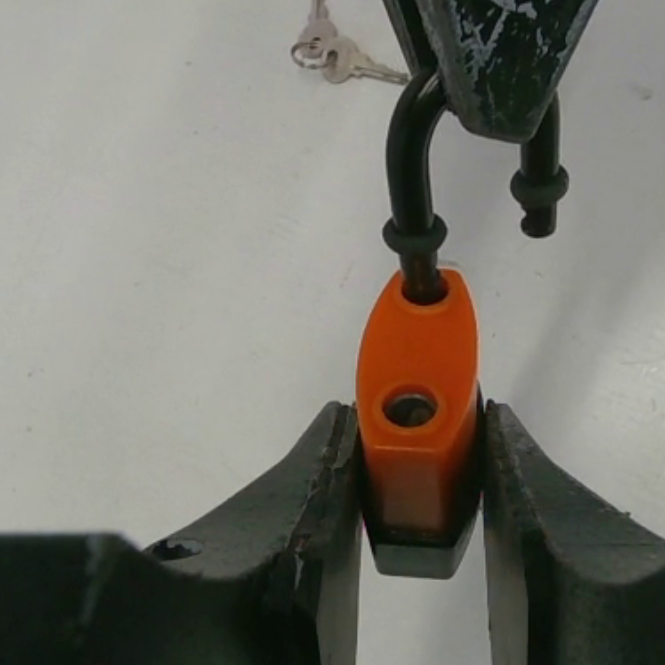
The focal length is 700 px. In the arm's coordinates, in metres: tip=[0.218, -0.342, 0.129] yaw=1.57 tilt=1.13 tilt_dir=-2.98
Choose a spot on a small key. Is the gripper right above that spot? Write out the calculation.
Small key: at (345, 61)
Going straight down, the gripper lands at: (428, 418)
Error right in the picture ≈ -0.076 m
Error up in the picture ≈ 0.168 m
Picture right, in the arm's axes = (cos(yaw), sin(yaw)) = (cos(1.57), sin(1.57)) = (0.001, 1.000)
Picture up, in the arm's axes = (-sin(yaw), cos(yaw)) = (-1.000, 0.001)
Move = error right × picture right + error up × picture up = -0.076 × (0.001, 1.000) + 0.168 × (-1.000, 0.001) = (-0.168, -0.076) m
New position = tip + move = (0.218, -0.342) + (-0.168, -0.076) = (0.050, -0.418) m
Distance to move = √((-0.168)² + (-0.076)²) = 0.184 m
Lined up (within 0.02 m)? 0.184 ≥ 0.02, so no
